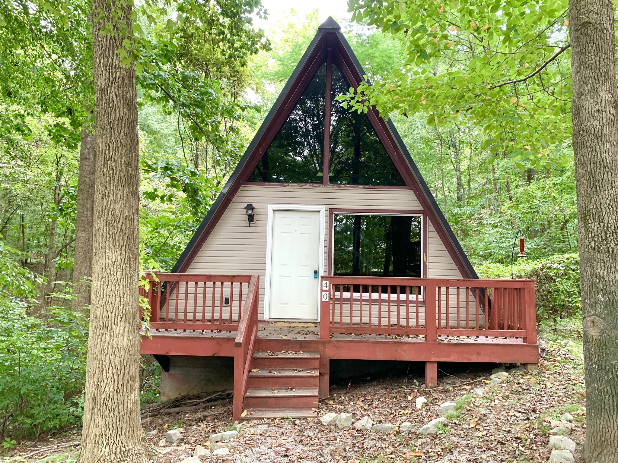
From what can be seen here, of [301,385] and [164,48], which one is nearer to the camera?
[301,385]

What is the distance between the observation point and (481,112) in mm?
5027

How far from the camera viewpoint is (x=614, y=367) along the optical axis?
106 inches

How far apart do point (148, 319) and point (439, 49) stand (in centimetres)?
514

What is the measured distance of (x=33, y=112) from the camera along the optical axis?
27.4 ft

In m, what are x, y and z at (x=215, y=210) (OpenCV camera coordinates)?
(-1.70, -0.38, 6.63)

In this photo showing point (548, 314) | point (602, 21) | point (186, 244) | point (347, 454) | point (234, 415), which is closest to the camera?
point (602, 21)

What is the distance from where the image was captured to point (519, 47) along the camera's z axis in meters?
4.69

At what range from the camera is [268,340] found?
18.0 feet

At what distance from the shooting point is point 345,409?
15.8ft

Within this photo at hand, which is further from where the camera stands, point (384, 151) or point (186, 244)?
point (186, 244)

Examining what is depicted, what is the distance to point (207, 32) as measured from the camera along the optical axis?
8.01 metres

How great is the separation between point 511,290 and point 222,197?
505 centimetres

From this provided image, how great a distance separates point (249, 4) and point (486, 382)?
24.1ft

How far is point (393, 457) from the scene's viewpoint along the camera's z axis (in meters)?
3.38

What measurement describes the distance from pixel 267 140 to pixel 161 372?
15.8ft

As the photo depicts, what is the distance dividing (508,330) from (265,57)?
53.4 feet

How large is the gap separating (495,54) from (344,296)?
4.32 metres

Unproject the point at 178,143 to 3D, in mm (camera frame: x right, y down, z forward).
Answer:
(-6724, -4532, 18766)

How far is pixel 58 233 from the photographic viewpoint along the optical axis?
15539 mm

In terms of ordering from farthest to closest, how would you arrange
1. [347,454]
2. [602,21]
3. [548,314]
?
[548,314], [347,454], [602,21]

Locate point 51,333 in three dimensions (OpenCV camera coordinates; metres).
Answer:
(-4.02, 1.60, 5.70)

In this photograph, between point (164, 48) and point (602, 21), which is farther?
point (164, 48)
